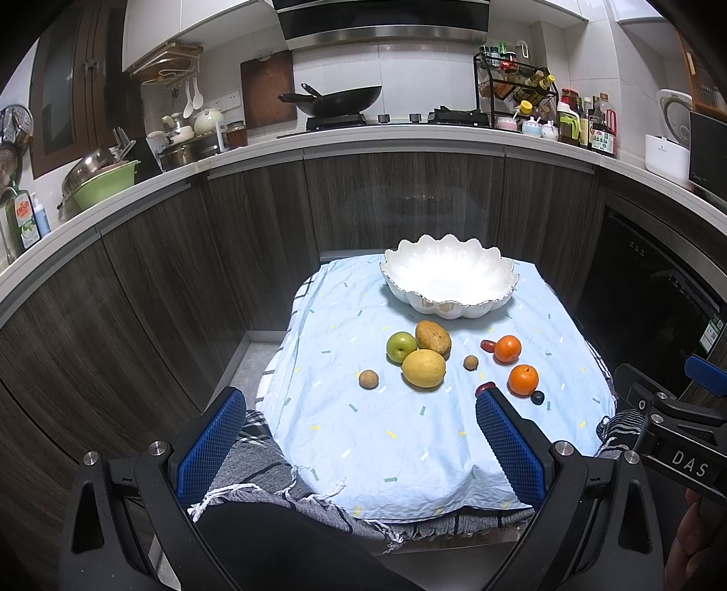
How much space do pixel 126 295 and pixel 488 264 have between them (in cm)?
85.7

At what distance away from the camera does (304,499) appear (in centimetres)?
21.6

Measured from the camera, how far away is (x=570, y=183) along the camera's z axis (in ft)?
2.17

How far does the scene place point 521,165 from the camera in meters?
0.67

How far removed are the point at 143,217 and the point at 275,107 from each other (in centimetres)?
86.7

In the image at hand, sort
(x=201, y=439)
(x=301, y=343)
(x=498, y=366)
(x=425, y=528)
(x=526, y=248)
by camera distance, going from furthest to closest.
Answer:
(x=526, y=248) → (x=301, y=343) → (x=498, y=366) → (x=425, y=528) → (x=201, y=439)

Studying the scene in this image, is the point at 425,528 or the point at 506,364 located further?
the point at 506,364

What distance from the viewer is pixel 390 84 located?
1.00 metres

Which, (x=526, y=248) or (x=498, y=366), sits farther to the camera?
(x=526, y=248)

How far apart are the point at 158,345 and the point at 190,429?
0.74 metres

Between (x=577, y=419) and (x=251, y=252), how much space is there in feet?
3.23

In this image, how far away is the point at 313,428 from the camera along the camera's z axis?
1.079 feet

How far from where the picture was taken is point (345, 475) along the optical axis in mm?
272

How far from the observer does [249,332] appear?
3.717ft

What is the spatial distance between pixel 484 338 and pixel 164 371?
2.603ft

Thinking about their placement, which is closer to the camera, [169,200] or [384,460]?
[384,460]

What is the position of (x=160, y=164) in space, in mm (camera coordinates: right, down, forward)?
(-1016, -680, 1025)

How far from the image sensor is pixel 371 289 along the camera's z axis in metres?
0.59

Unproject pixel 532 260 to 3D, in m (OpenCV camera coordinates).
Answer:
(0.577, -0.125, 0.834)

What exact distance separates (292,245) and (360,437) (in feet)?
2.31

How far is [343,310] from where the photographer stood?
540mm

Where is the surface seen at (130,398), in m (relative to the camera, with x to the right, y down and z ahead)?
(-0.572, 0.242, 0.474)

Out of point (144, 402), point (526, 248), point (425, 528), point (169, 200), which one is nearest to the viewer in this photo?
point (425, 528)
